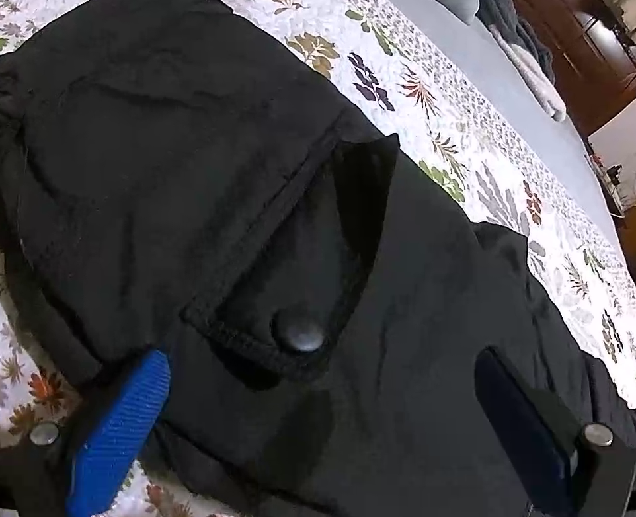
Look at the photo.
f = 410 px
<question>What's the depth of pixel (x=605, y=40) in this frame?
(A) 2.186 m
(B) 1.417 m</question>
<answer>B</answer>
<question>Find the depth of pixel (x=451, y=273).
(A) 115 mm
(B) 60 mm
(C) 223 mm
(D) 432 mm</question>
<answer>C</answer>
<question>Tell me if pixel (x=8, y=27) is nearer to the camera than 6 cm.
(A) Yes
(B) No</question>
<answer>B</answer>
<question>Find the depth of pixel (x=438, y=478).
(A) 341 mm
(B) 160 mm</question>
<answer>B</answer>
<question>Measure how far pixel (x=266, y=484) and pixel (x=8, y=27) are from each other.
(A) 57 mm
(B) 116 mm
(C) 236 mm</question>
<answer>C</answer>
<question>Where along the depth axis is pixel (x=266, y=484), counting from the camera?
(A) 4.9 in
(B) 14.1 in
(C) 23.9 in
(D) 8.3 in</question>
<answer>A</answer>
